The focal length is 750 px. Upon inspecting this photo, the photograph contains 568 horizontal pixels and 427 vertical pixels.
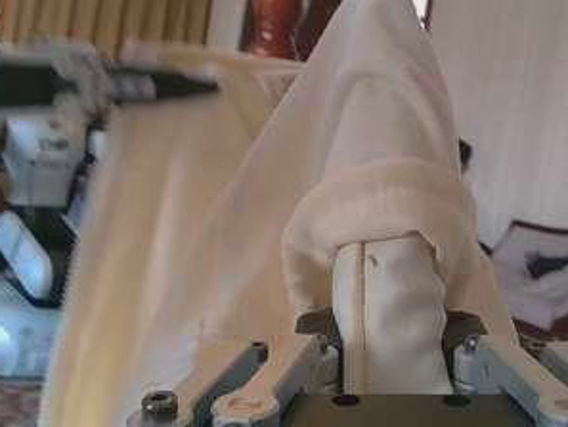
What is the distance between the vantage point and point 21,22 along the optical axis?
4982 mm

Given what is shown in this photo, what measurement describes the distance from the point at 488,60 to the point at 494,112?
333 millimetres

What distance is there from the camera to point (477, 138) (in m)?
4.52

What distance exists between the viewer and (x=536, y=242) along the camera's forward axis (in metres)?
3.96

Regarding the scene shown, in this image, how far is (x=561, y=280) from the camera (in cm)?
329.0

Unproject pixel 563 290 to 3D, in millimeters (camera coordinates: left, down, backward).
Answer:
(-1230, 338, -3239)

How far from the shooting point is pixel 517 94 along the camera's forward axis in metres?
4.31

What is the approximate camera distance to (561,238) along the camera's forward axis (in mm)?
3832

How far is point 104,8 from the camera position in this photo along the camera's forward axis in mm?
5314

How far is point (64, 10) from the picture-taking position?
5142 millimetres

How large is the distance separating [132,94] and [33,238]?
236.4 centimetres

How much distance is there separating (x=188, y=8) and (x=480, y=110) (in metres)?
2.47

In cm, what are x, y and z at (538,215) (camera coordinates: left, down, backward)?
(-144.4, 1.1, -416.0)

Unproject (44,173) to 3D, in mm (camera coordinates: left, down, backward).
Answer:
(867, -151, -2806)

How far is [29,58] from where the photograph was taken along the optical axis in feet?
1.27
